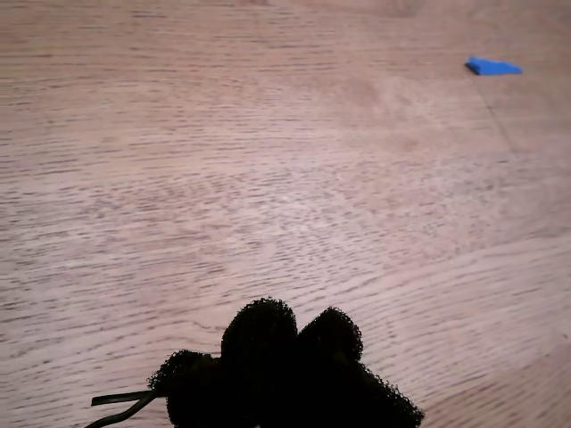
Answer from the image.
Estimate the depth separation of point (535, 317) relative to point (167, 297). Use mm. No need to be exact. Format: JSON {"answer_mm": 45}
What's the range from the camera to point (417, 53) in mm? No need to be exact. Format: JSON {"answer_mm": 270}
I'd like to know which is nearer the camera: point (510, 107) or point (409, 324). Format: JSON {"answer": "point (409, 324)"}
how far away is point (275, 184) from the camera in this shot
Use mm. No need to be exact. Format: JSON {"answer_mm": 191}
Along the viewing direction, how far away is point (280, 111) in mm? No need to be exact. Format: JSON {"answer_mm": 213}
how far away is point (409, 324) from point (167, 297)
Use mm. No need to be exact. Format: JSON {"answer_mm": 134}
